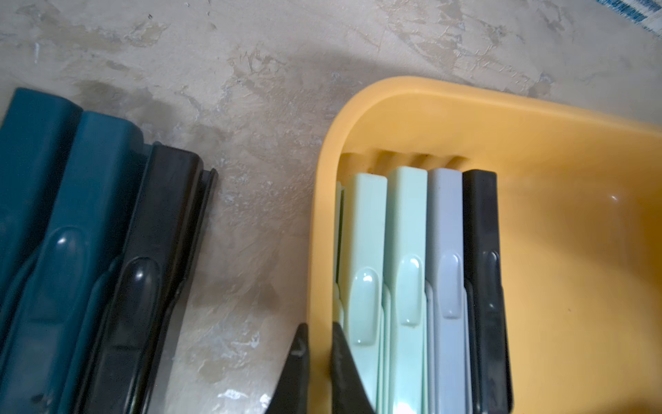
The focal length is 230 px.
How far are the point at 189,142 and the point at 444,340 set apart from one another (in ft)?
0.602

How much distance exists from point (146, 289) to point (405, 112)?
141mm

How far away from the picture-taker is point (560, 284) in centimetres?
19.2

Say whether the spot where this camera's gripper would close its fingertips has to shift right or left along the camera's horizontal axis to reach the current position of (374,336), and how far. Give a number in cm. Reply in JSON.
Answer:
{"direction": "right", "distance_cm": 2.6}

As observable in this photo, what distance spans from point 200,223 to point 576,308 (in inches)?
11.59

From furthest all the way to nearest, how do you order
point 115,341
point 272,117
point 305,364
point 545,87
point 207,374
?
1. point 545,87
2. point 272,117
3. point 207,374
4. point 115,341
5. point 305,364

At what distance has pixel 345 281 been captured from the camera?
4.75 inches

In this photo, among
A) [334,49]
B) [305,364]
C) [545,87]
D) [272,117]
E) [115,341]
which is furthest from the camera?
[545,87]

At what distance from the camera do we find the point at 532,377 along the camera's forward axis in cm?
17.3

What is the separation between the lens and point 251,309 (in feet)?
0.451

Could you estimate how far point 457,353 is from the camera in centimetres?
12.8

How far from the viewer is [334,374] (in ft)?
0.229

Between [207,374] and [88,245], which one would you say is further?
[207,374]

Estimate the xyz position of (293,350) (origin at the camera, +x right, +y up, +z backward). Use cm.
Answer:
(-1.0, -4.6, -7.8)

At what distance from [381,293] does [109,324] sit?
0.396ft

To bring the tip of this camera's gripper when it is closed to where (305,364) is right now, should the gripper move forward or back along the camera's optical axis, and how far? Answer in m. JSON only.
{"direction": "back", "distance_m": 0.022}

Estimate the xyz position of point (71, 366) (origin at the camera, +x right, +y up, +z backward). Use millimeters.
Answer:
(-99, -60, -91)

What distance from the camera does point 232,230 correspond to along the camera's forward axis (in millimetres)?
141

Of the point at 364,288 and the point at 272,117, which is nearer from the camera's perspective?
the point at 364,288

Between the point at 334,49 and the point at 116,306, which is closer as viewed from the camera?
the point at 116,306

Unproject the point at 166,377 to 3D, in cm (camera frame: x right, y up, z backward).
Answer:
(-8.4, -8.7, -12.2)

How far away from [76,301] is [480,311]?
196 millimetres

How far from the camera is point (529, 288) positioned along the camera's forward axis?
184 mm

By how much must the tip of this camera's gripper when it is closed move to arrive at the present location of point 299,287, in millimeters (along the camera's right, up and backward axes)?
(-16, 0, -51)

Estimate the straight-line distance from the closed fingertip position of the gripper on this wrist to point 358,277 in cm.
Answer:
3.3

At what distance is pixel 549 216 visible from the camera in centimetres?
20.0

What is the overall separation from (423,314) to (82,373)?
6.08 inches
